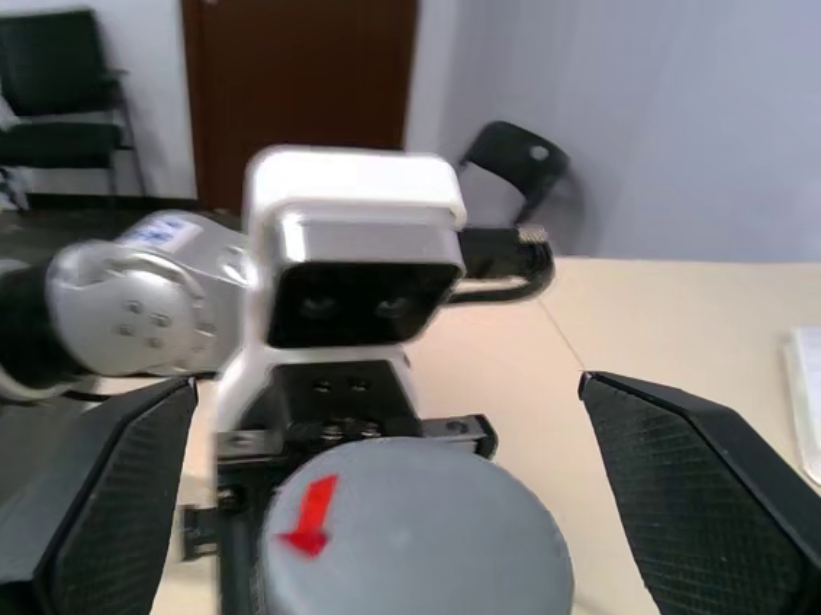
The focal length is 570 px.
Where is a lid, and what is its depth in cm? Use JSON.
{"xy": [411, 572], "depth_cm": 7.6}
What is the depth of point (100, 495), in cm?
6.5
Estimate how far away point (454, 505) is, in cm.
8.7
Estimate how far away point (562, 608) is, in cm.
7.9
